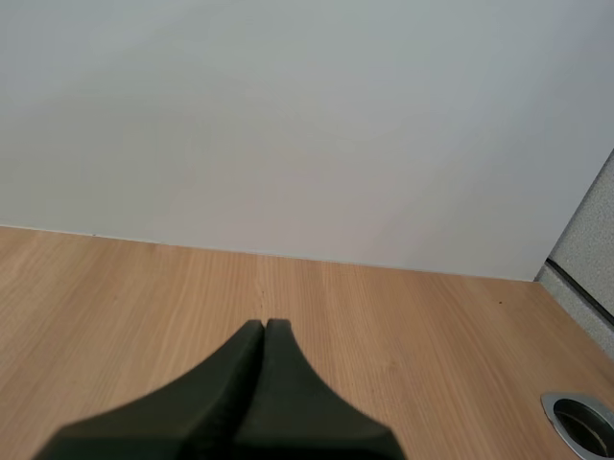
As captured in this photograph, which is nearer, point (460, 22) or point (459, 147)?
point (460, 22)

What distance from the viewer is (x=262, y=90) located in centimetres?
37.5

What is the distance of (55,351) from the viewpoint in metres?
0.311

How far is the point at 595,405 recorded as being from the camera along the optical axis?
0.360 meters

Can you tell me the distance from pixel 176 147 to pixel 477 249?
40.3 centimetres

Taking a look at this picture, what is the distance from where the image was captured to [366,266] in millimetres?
499

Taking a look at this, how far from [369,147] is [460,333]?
0.772 feet

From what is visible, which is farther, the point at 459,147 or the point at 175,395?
the point at 459,147

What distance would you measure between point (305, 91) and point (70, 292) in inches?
12.23

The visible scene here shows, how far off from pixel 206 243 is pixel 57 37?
254 millimetres

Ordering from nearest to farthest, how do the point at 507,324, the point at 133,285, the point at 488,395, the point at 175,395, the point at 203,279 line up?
the point at 175,395 → the point at 488,395 → the point at 133,285 → the point at 203,279 → the point at 507,324

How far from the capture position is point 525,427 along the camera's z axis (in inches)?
13.03

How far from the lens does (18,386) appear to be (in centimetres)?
28.1

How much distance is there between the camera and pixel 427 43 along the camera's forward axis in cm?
36.5

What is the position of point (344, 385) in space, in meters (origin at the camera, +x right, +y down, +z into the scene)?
(0.032, 0.138, 0.335)

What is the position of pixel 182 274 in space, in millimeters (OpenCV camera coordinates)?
(-142, 46, 417)

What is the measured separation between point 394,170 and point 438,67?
11.6 centimetres

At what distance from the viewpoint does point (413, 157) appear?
0.428 m

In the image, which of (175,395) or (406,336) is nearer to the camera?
(175,395)

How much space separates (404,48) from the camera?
366 millimetres

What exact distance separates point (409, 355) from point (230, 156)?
284 millimetres

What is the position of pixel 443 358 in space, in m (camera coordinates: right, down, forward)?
(0.139, 0.130, 0.383)

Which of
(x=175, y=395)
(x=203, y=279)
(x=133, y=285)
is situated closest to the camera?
(x=175, y=395)
